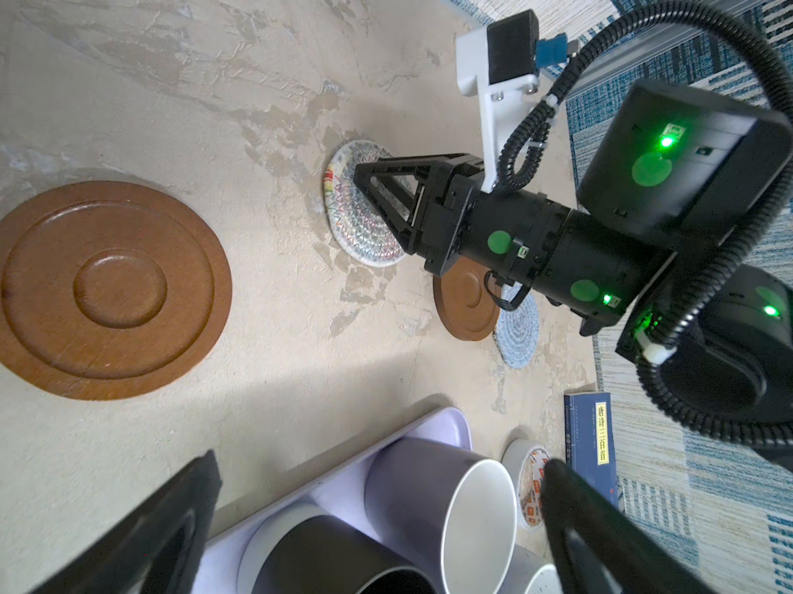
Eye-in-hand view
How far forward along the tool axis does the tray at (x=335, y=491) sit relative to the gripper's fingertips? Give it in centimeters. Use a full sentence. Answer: The approach-axis offset between the TCP and the tray at (x=335, y=491) is 10.2 centimeters.
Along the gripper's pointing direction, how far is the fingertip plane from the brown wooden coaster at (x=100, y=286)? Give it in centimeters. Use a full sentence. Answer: The forward offset of the brown wooden coaster at (x=100, y=286) from the gripper's fingertips along the approach axis is 9.9 centimeters.
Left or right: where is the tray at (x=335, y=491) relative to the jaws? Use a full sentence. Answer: Horizontally, the tray at (x=335, y=491) is offset from the gripper to the left.
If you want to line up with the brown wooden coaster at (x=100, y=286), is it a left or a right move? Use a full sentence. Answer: In this image, the brown wooden coaster at (x=100, y=286) sits on the gripper's left.
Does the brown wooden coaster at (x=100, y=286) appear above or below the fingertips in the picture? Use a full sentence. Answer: In the picture, the brown wooden coaster at (x=100, y=286) is above the fingertips.
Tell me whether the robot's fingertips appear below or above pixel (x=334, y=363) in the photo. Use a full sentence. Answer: The robot's fingertips appear below pixel (x=334, y=363) in the photo.
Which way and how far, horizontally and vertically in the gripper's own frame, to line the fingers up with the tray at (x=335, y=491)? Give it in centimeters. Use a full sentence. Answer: In gripper coordinates, pointing the fingers straight at the tray at (x=335, y=491) calls for a shift of 3.1 centimeters left and 15.8 centimeters down.
